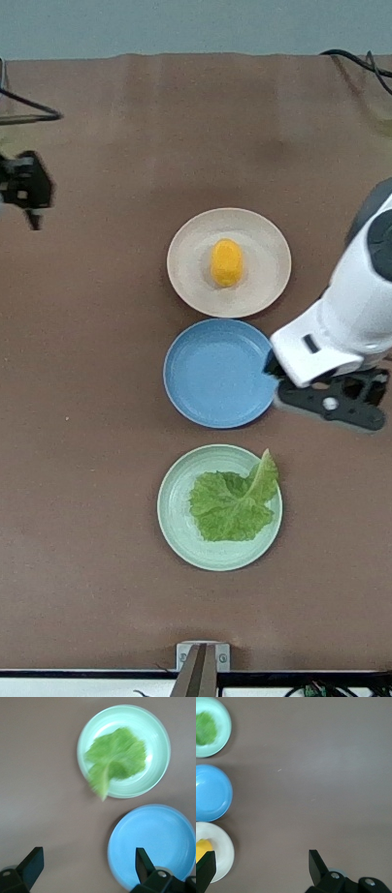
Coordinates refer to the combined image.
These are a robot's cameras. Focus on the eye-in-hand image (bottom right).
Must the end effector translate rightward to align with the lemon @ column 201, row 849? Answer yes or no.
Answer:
no
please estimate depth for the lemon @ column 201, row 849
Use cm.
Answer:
52.8 centimetres
